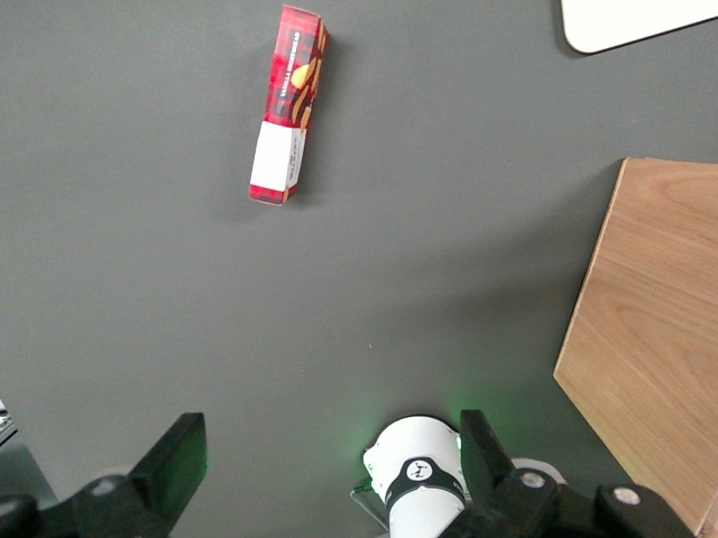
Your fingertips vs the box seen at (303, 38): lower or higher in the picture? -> The fingertips are lower in the picture.
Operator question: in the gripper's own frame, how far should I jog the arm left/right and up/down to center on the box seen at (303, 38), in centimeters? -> You'd move 5.0 cm left and 25.4 cm up.
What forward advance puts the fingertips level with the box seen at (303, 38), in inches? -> Still 13.9 in.
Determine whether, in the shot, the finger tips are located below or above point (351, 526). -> The finger tips appear above point (351, 526) in the shot.
